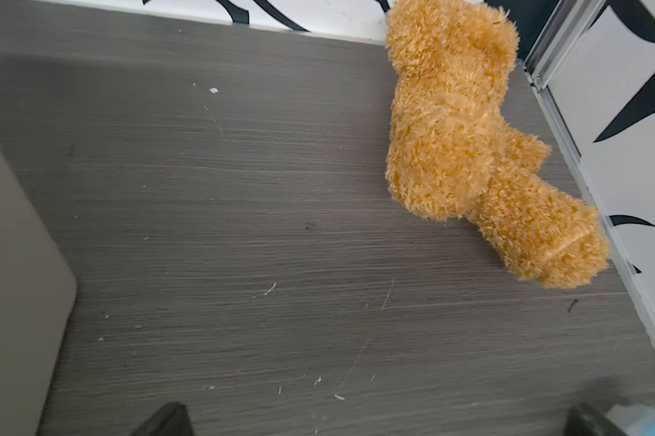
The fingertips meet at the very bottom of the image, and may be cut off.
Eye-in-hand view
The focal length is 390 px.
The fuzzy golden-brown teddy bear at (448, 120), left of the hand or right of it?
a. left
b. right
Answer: b
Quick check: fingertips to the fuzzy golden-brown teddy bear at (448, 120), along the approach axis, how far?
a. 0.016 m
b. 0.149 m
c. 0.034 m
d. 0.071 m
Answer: b
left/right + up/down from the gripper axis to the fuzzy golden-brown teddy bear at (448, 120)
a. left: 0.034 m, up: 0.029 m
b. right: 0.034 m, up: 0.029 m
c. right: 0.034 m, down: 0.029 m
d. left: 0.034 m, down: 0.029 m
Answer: b
